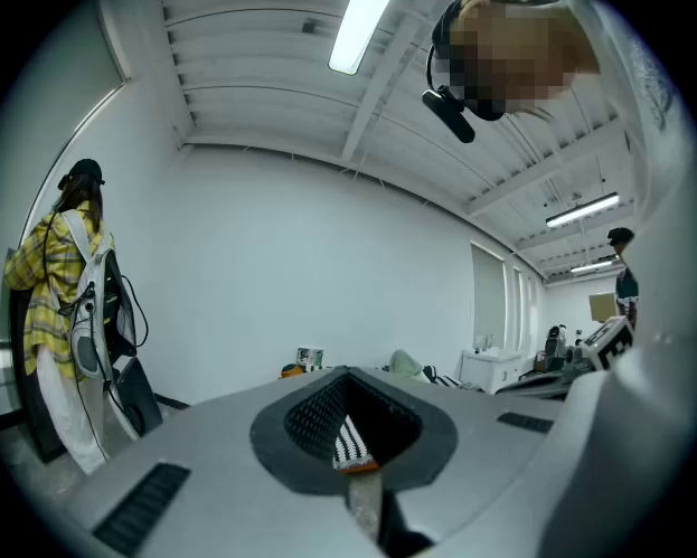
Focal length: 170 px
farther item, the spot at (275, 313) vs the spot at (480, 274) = spot at (480, 274)
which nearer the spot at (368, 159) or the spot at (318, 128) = spot at (318, 128)
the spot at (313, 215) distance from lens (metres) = 1.6
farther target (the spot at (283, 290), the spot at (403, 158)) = spot at (403, 158)
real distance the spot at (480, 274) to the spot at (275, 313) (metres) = 2.7
